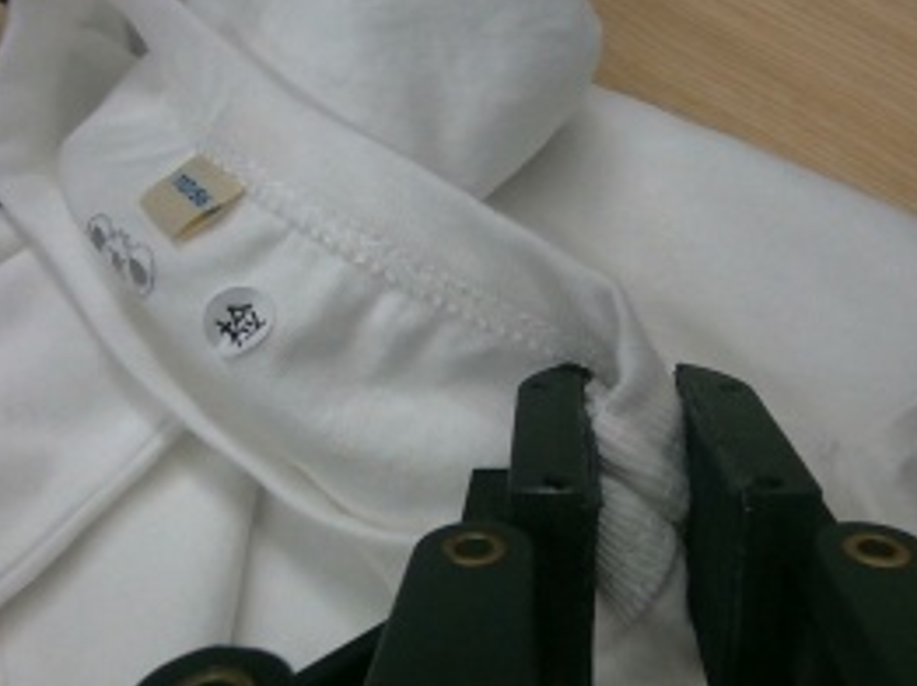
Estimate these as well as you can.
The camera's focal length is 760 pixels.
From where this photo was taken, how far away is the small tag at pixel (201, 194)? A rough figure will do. 11 cm
